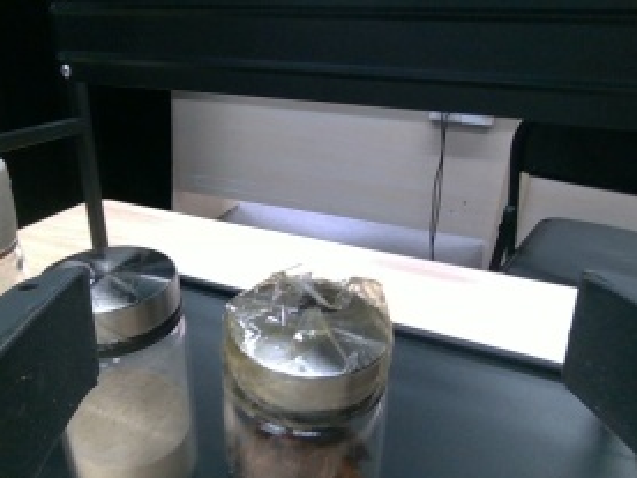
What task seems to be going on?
The gripper seems to be reaching for a jar on a dark shelf.
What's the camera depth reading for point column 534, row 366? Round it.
0.4 meters
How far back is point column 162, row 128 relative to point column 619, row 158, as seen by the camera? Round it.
0.7 meters
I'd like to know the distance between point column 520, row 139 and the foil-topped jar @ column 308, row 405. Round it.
1.0 meters
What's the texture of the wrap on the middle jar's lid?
Crinkled and shiny
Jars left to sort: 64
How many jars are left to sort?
There are 64 jars left to sort.
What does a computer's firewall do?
Filters network traffic
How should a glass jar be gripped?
Gently but firmly, keeping it upright
